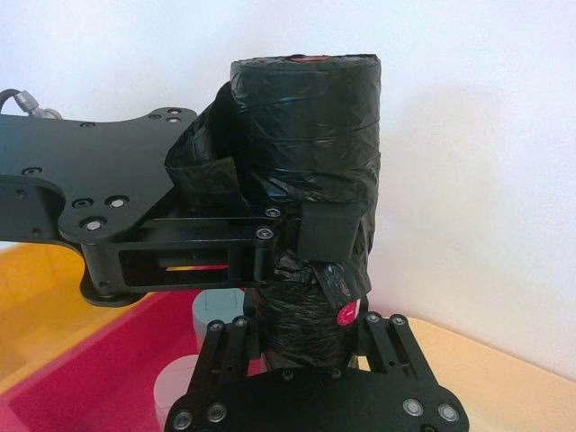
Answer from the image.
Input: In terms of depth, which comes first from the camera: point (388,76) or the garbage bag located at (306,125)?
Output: The garbage bag located at (306,125)
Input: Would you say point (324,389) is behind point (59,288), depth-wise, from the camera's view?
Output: Nope
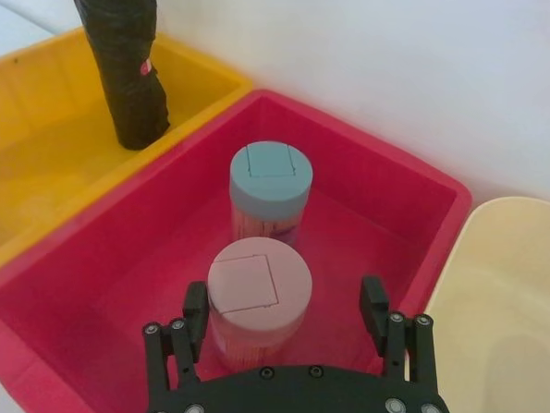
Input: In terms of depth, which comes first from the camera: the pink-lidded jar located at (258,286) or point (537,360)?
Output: The pink-lidded jar located at (258,286)
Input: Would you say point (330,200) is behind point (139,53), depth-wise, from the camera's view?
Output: Yep
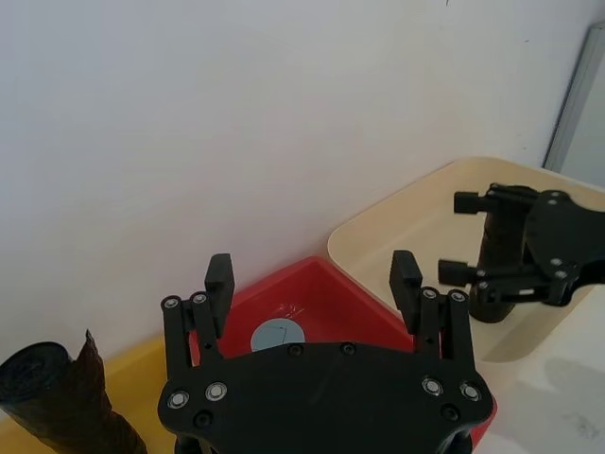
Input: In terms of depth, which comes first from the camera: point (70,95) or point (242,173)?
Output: Point (70,95)
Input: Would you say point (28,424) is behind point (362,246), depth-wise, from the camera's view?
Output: Nope
